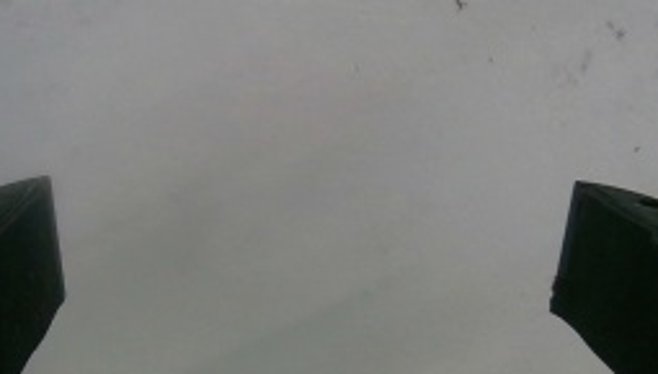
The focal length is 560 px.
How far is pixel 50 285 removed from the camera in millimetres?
90

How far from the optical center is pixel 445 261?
203 mm

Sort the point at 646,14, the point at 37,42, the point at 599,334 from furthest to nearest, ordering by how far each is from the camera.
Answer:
the point at 646,14, the point at 37,42, the point at 599,334

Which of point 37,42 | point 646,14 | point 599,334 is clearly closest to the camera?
point 599,334

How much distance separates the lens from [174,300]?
0.20 m

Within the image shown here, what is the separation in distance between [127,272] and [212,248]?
0.103 feet

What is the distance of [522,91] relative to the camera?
7.55 inches

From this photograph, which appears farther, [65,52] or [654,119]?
[654,119]

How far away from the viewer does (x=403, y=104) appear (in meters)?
0.19

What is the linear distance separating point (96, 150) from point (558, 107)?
15.4cm

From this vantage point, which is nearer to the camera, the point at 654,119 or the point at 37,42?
the point at 37,42

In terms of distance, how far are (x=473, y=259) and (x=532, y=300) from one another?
2.7 cm

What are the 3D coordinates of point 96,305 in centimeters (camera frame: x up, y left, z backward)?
(-4.3, 8.3, -19.3)

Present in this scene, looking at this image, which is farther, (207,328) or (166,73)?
(207,328)

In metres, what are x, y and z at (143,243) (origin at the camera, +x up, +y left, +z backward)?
(-0.020, 0.065, -0.189)

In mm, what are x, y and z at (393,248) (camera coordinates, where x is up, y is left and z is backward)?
(-21, -21, -200)

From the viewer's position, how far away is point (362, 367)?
209 millimetres

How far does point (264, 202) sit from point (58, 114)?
0.247ft

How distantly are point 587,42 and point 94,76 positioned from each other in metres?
0.16

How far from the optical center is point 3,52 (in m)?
0.17

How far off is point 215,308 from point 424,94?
103 mm

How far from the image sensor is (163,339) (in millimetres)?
198

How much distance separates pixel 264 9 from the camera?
0.18 metres
